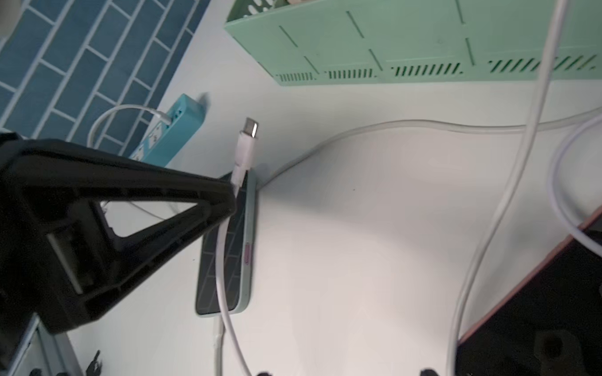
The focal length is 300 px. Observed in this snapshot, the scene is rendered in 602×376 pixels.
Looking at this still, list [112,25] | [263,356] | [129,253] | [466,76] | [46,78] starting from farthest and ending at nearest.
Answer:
[112,25] → [46,78] → [263,356] → [466,76] → [129,253]

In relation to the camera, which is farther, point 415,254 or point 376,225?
point 376,225

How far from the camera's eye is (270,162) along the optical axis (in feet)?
1.144

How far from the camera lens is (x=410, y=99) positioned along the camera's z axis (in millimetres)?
259

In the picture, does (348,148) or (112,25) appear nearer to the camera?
(348,148)

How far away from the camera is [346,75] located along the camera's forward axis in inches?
12.02

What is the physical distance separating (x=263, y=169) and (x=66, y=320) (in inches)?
9.82

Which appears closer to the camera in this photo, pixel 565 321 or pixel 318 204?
pixel 565 321

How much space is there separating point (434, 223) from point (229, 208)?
13.9 cm

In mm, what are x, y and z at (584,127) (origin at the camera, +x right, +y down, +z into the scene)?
(167, -34, 160)

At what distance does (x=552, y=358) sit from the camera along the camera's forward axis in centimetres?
12.6

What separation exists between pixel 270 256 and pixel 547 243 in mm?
223

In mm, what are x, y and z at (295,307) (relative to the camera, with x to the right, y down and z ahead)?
(-4, 96, 252)

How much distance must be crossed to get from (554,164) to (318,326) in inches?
7.57

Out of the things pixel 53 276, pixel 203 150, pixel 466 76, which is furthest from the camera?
pixel 203 150

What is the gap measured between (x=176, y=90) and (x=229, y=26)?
344 mm

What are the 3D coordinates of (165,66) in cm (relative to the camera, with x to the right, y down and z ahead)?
(-28.3, -23.8, 70.1)

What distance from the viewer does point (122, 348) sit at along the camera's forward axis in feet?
1.328

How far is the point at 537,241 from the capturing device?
0.517 feet

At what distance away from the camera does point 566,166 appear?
0.534 ft

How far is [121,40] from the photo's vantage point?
64.8 centimetres

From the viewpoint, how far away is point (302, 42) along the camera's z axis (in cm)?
29.1

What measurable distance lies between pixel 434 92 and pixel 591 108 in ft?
0.349
